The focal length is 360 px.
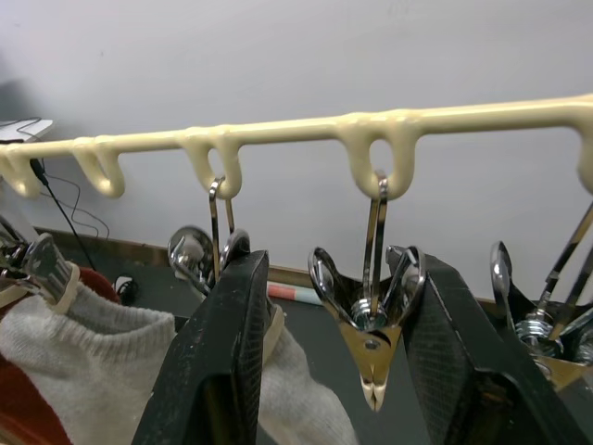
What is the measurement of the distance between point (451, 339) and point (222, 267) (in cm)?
5.6

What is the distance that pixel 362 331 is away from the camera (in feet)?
0.290

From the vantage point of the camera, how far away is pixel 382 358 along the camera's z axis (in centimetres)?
10.3

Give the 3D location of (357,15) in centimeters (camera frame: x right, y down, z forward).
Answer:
(12.4, -39.8, 69.0)

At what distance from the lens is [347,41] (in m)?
0.721

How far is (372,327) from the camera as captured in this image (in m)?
0.086

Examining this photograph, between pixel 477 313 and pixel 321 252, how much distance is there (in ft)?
0.135

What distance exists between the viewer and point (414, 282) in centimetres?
8.1

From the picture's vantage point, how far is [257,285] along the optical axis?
0.081 metres

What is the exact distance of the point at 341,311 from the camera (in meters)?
0.088

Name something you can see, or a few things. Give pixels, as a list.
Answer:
- silver clip [371,337]

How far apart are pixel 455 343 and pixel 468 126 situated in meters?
0.046

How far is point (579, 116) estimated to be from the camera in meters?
0.072

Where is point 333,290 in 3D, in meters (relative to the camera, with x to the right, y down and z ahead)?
(0.010, 0.017, 0.091)

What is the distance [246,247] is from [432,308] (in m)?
0.048
